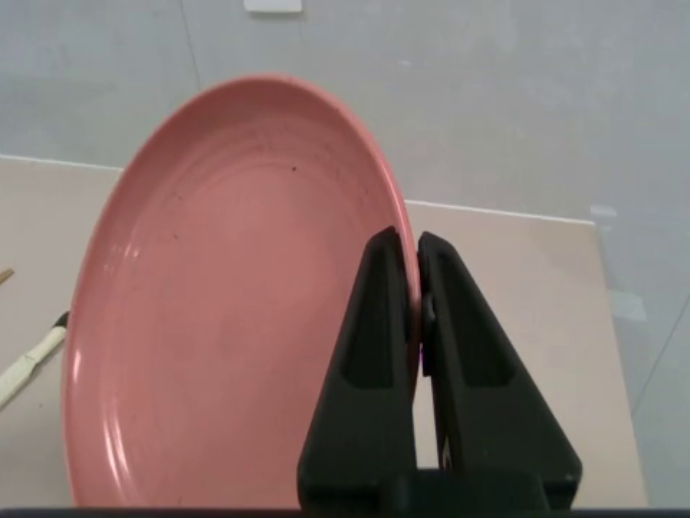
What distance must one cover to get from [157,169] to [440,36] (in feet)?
1.717

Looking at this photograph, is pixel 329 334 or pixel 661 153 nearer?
pixel 329 334

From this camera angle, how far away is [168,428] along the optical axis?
0.580ft

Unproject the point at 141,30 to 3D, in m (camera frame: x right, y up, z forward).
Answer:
(-0.314, 0.353, 0.743)

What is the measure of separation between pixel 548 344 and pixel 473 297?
0.433 meters

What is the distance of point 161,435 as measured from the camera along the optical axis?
0.177m

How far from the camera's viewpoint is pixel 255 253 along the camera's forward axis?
0.553ft

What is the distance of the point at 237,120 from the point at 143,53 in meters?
0.721

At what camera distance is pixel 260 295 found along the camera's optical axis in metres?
0.166

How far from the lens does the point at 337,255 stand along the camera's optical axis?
145mm

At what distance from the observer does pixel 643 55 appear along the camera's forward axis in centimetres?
52.9

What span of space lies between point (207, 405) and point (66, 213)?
754 mm

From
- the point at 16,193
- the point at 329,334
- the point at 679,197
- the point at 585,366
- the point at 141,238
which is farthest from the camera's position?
the point at 16,193

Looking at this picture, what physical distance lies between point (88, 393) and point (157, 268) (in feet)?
0.179

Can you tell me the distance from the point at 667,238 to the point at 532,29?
1.172ft

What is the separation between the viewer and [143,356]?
0.188 m

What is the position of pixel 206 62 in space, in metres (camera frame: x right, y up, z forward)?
(-0.214, 0.302, 0.735)

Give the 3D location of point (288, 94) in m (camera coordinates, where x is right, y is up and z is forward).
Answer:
(-0.018, 0.052, 0.148)

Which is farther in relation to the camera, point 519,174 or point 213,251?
point 519,174

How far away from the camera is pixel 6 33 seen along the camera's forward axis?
32.77 inches

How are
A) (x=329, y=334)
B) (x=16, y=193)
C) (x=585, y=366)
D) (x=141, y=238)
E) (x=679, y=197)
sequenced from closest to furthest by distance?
1. (x=329, y=334)
2. (x=141, y=238)
3. (x=585, y=366)
4. (x=679, y=197)
5. (x=16, y=193)

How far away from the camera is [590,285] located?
1.806 ft
